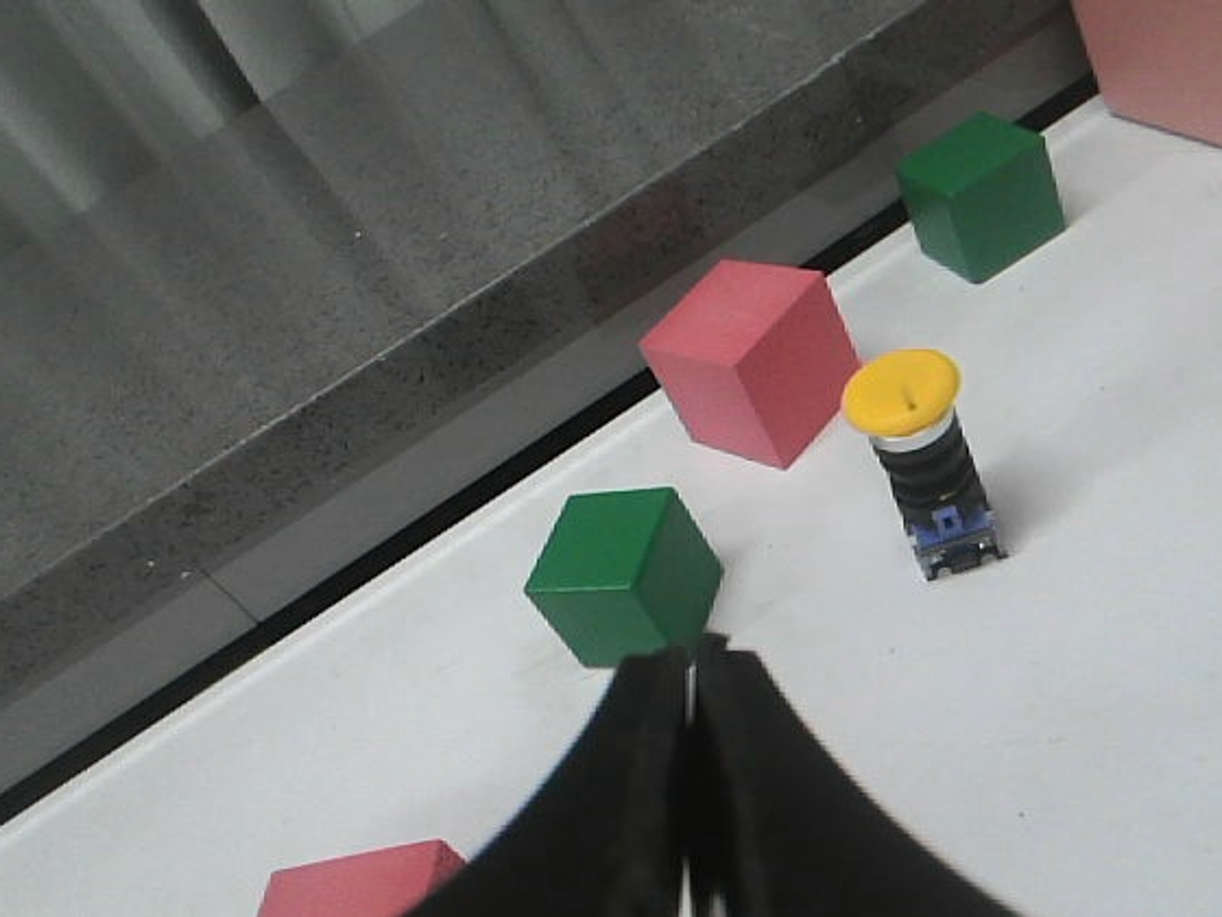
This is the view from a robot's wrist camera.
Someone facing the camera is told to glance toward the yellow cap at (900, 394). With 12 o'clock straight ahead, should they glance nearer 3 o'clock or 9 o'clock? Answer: 9 o'clock.
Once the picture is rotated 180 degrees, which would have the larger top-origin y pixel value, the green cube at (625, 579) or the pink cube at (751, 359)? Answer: The pink cube.
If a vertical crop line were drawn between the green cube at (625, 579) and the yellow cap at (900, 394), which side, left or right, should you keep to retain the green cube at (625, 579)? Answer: Left.
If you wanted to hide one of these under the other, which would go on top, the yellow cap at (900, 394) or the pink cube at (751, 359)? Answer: The pink cube.
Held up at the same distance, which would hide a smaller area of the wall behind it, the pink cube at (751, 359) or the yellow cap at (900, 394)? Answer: The yellow cap.
